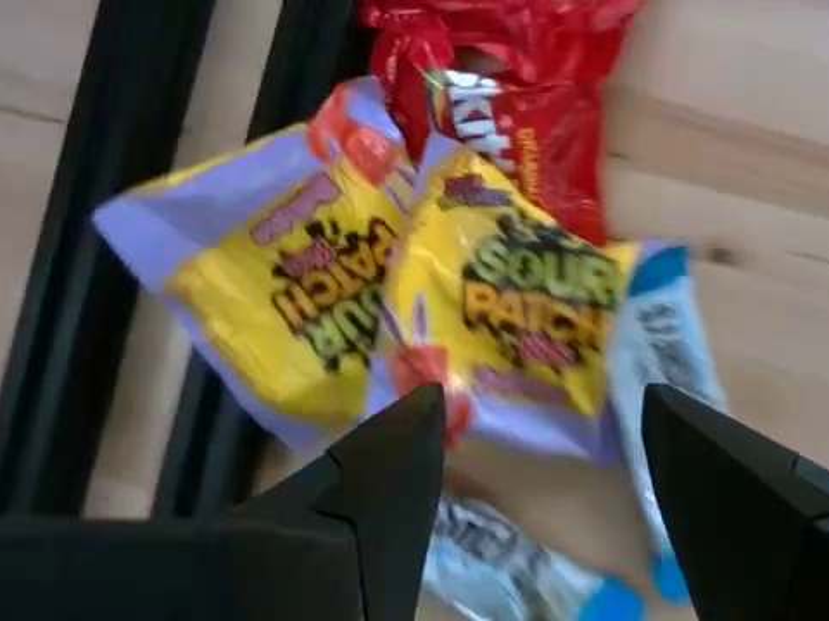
How long is a straight line from the fingertips to the black frame rail at pixel [147, 35]?
Options: 161 mm | 90 mm
161 mm

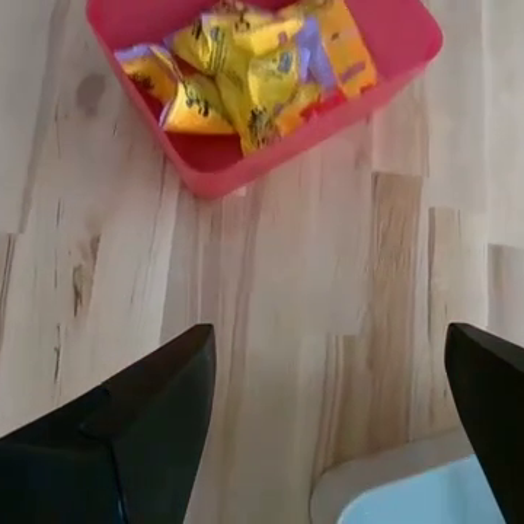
How long is a straight line from the fingertips to the yellow packet at pixel [191, 115]?
Options: 1489 mm | 411 mm | 216 mm | 782 mm
216 mm

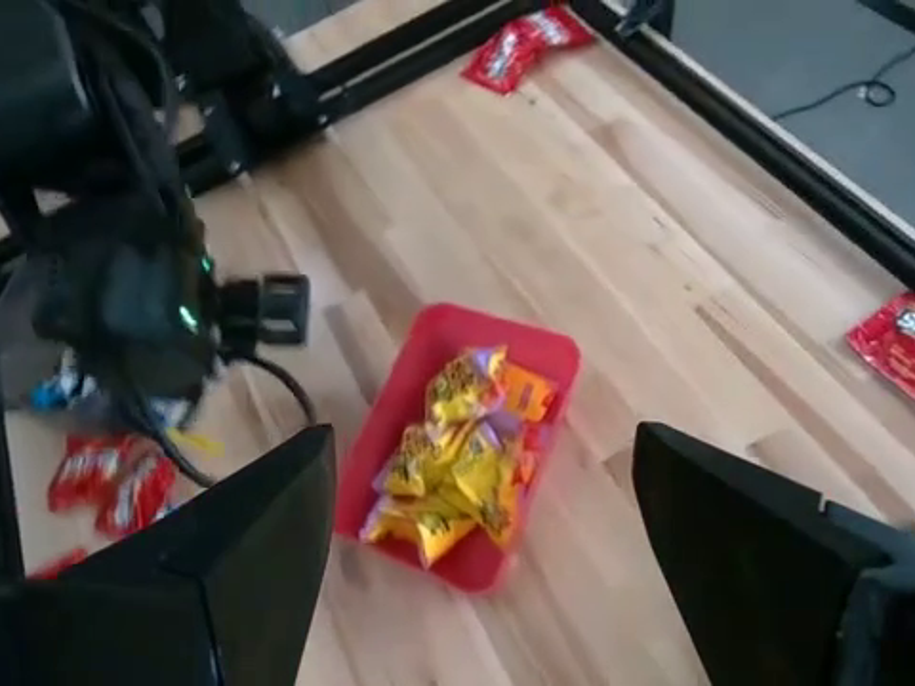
How long is a straight line from the fingertips to the candy at pixel [467, 383]?
Options: 2036 mm | 1130 mm | 627 mm | 348 mm
348 mm

